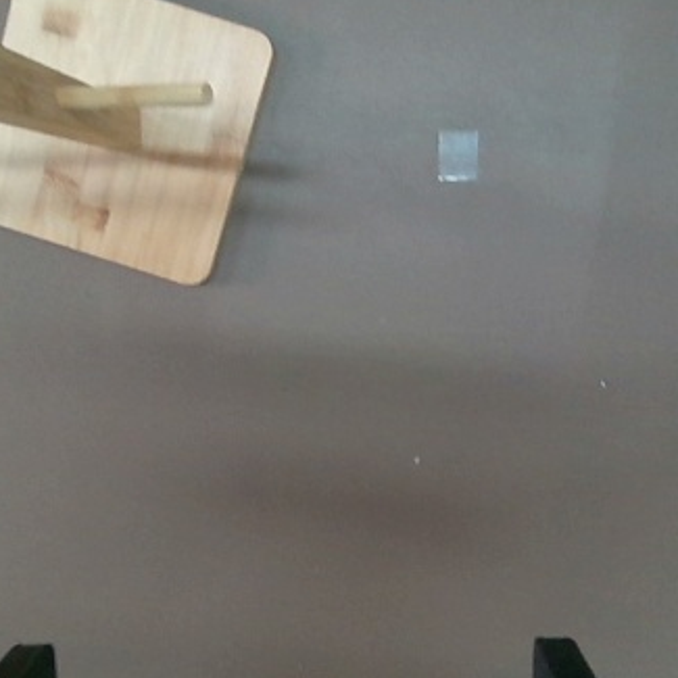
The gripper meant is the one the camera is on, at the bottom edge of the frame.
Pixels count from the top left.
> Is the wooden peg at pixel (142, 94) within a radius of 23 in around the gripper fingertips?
yep
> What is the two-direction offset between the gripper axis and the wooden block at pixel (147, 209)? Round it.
left by 5 in; up by 5 in
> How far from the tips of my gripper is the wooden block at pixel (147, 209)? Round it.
roughly 15 in
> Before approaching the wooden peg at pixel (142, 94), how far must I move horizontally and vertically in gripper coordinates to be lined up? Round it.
left by 3 in; up by 6 in
